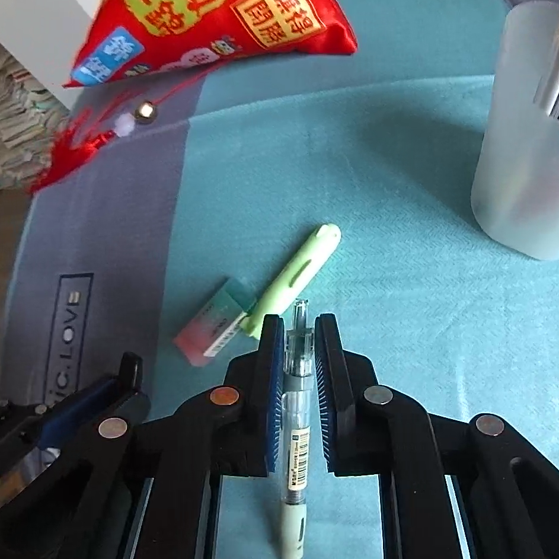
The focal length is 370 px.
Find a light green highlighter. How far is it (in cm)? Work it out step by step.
Location: (322, 243)
Edge pixels: (248, 334), (336, 226)
Size in pixels = √((336 − 248)² + (334 − 226)²) = 139 px
Real size ≈ 6.8 cm
Depth = focal length × real size / size in pixels = 370 × 6.8 / 139 = 18.1 cm
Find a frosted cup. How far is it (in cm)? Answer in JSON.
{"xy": [549, 182], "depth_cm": 10.1}
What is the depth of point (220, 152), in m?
0.230
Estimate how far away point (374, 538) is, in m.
0.119
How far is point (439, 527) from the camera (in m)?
0.040
